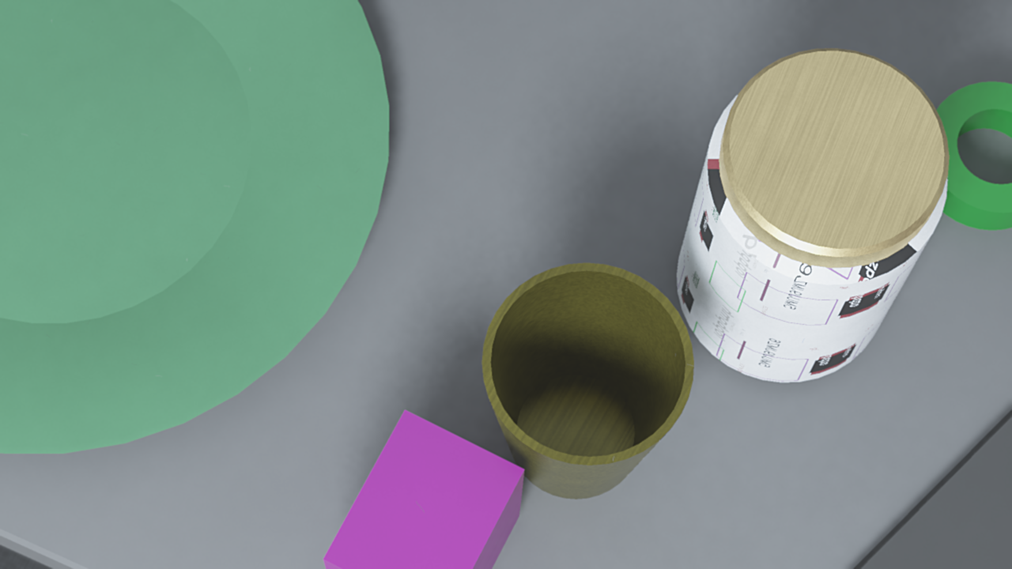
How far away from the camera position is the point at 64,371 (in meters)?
0.82

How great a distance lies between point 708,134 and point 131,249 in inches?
9.13

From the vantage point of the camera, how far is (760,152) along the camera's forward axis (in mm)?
718

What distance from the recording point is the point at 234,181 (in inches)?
33.60

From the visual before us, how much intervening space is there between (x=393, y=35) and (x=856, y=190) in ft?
0.79

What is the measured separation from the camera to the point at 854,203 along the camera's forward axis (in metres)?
0.71

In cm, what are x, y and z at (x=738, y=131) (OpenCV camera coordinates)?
(7.7, -5.1, 72.0)

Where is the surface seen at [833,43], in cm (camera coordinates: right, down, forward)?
(13.3, -9.8, 88.3)

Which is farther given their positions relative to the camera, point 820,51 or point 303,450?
point 303,450

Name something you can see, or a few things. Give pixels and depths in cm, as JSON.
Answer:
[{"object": "jar", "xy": [810, 212], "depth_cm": 71.1}]

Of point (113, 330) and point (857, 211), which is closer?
point (857, 211)

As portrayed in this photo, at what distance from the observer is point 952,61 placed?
0.88 metres

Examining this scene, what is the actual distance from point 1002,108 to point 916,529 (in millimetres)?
172

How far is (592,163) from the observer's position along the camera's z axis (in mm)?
863

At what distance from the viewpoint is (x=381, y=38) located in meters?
0.88

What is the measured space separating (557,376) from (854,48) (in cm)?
18.6

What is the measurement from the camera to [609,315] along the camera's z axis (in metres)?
0.78

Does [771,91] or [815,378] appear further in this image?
[815,378]
